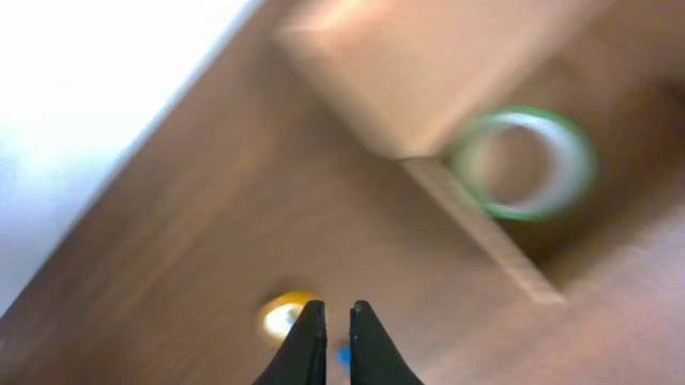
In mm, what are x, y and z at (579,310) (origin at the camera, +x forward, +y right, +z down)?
(314, 216, 107)

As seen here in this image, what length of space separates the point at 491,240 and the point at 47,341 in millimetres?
650

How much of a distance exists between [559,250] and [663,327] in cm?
10.1

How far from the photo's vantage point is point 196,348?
17.40 inches

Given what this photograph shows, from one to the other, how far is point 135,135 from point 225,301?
9.47 inches

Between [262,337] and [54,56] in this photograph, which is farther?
[262,337]

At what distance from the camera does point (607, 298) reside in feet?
1.009

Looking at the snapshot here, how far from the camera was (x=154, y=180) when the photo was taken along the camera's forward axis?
1.498 ft

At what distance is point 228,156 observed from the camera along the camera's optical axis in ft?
1.385

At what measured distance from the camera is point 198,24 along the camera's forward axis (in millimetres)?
374

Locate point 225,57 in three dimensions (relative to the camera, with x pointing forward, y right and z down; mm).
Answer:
(421, -143, -166)

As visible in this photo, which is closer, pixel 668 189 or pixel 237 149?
pixel 668 189

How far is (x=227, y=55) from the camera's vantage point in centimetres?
42.0

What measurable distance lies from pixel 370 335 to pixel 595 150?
1.085ft

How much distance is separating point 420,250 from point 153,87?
13.90 inches

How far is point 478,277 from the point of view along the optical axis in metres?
0.340

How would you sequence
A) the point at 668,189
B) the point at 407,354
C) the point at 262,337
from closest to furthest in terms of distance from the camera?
the point at 668,189
the point at 407,354
the point at 262,337

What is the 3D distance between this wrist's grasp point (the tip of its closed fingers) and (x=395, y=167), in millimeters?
279

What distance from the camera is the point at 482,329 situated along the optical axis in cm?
33.9

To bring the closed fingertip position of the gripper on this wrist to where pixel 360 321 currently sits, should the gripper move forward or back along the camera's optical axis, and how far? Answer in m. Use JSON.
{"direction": "back", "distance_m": 0.018}

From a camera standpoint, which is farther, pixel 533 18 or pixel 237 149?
pixel 237 149

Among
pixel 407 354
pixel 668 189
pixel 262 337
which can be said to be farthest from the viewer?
pixel 262 337

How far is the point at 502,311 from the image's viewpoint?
13.13 inches

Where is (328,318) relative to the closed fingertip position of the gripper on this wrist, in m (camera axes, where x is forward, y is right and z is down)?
(0.292, -0.016, 0.105)

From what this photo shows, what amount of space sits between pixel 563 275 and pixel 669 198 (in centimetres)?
10.6

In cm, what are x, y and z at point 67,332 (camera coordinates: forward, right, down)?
(51.2, -41.0, 20.6)

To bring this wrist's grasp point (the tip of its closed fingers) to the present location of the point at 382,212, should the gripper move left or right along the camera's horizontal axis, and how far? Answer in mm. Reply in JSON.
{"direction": "right", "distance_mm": 43}
